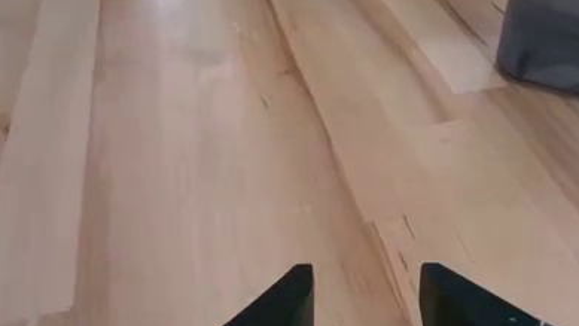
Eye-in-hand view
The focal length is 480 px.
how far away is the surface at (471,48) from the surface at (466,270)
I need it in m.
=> 0.20 m.
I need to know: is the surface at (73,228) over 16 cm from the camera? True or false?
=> True.
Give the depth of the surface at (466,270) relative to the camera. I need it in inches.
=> 8 in.
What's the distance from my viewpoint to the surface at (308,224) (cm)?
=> 24 cm.
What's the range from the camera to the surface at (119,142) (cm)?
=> 29 cm.
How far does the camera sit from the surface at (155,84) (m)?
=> 0.33 m.
